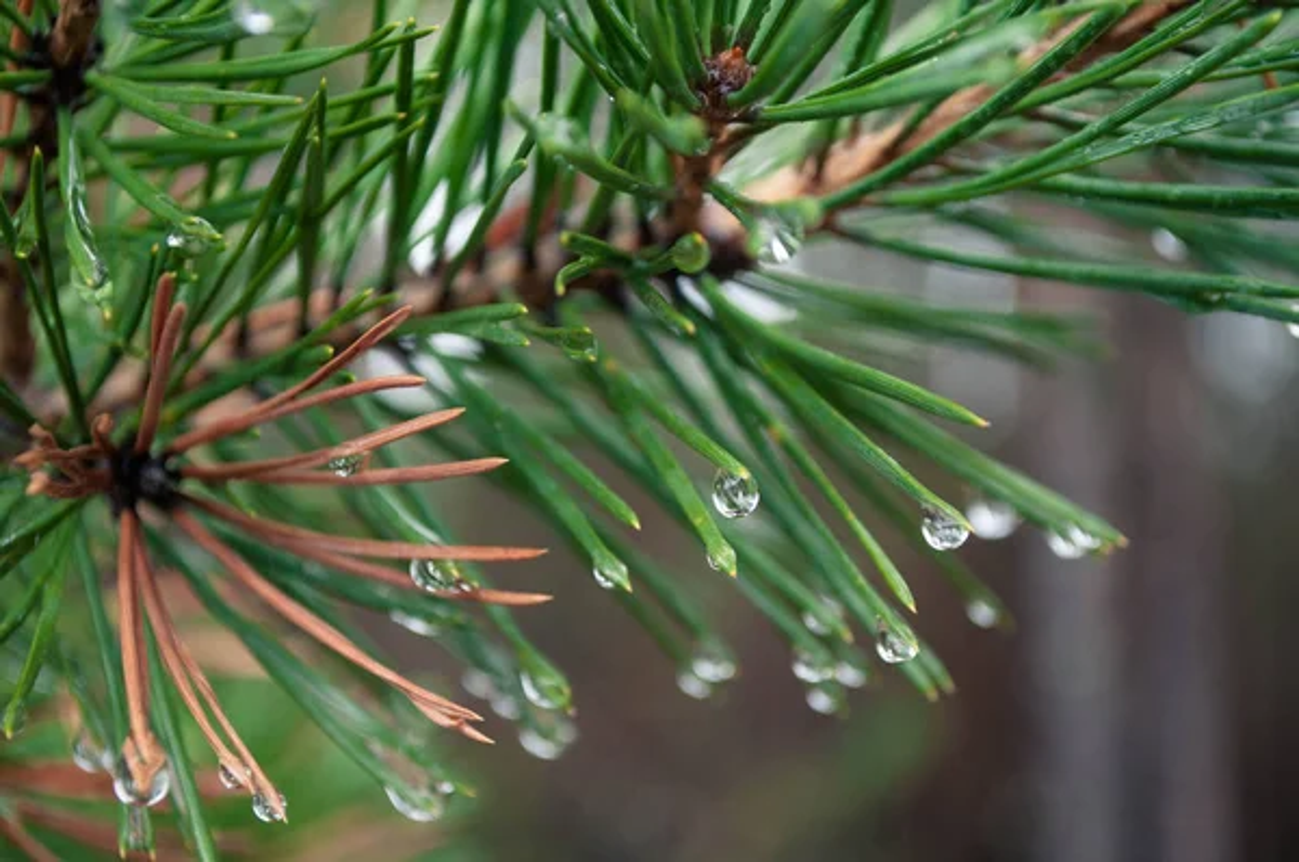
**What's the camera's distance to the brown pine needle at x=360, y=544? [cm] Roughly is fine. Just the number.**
14

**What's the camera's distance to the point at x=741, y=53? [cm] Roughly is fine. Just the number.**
13

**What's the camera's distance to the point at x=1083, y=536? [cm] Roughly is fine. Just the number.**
16

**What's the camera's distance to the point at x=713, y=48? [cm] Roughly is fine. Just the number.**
13

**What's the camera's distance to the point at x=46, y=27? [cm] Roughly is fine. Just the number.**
14

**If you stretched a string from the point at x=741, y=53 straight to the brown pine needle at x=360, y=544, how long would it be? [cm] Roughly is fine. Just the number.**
5

